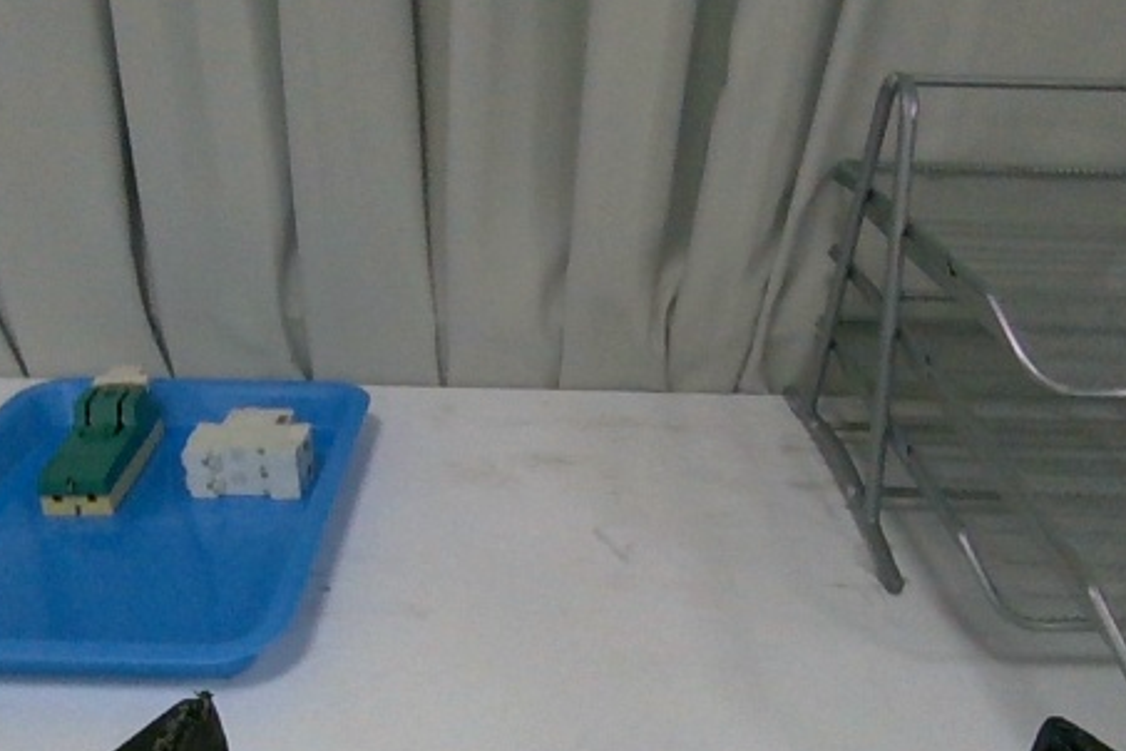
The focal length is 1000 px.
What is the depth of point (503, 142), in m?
0.692
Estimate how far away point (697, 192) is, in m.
0.711
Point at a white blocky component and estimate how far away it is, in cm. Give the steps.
Position in the image: (249, 456)
Edge pixels: (182, 455), (314, 455)
Span in the image = 314 - 182 = 132 px
True span: about 8.3 cm
Depth = focal length * true span / span in the image = 1000 * 8.3 / 132 = 62.9 cm
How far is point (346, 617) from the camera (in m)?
0.548
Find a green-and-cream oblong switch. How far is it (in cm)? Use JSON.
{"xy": [100, 448], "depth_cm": 65.1}
